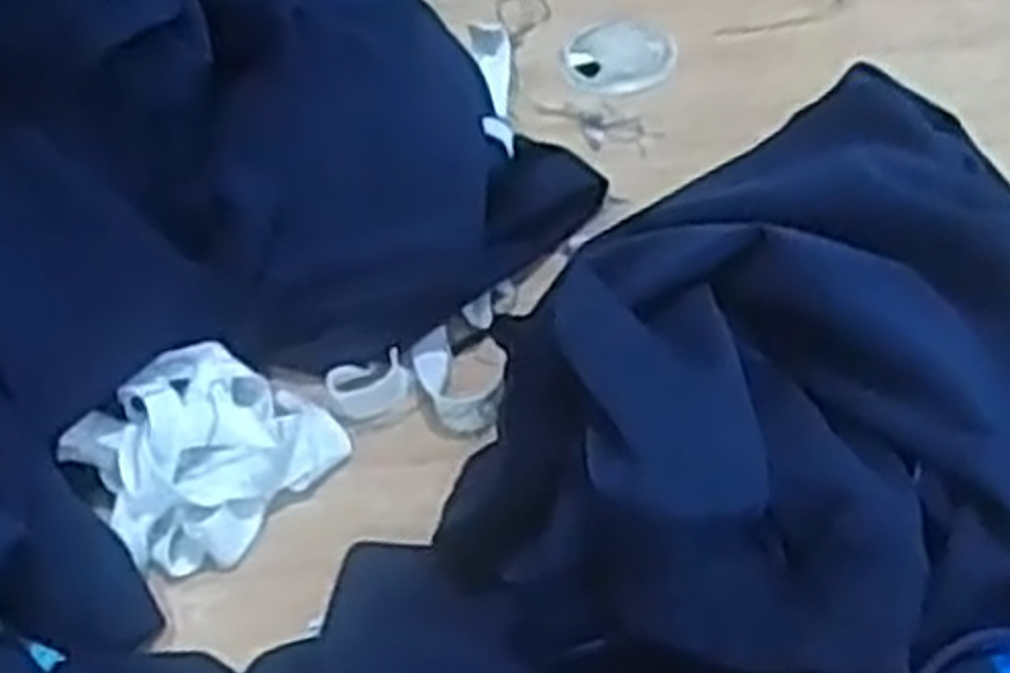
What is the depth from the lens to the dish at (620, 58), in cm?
79.5
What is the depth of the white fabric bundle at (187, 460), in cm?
61.2
